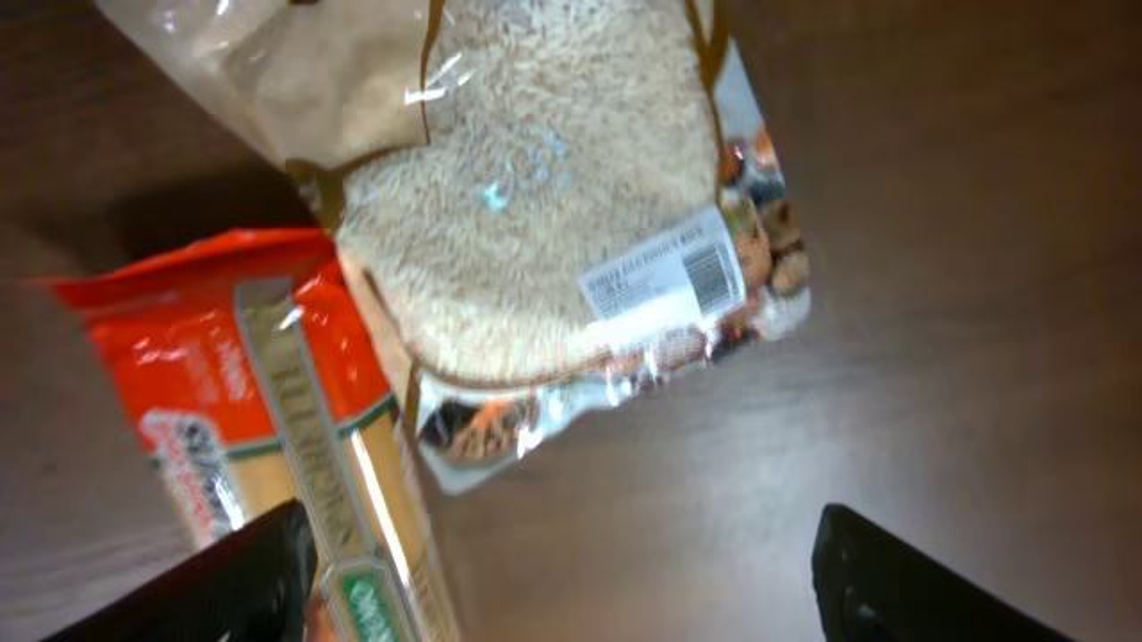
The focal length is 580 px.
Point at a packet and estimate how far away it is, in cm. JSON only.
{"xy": [227, 332], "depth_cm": 17.4}
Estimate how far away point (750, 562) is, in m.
0.259
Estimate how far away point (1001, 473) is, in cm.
25.2
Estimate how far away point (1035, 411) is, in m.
0.243
